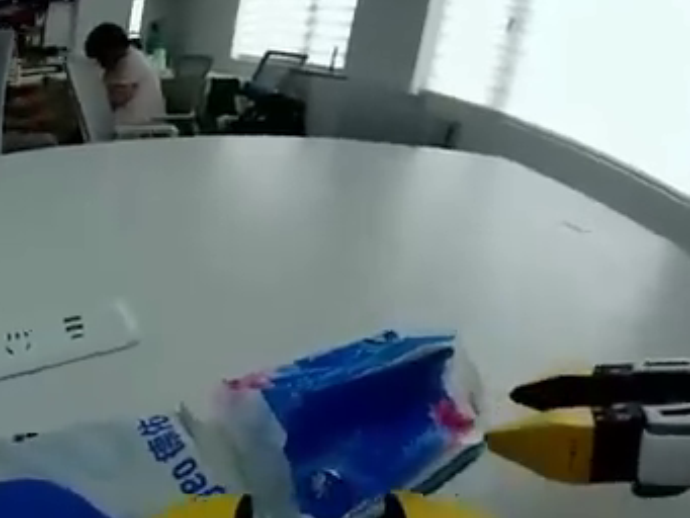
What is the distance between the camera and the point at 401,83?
257.1 cm.

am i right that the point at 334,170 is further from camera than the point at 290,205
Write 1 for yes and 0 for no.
1

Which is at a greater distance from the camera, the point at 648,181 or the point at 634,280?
the point at 648,181

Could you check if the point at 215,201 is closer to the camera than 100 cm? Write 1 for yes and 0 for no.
1

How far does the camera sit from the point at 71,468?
About 14.7 cm.

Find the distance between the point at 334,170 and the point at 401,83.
Looks like 211.4 cm.

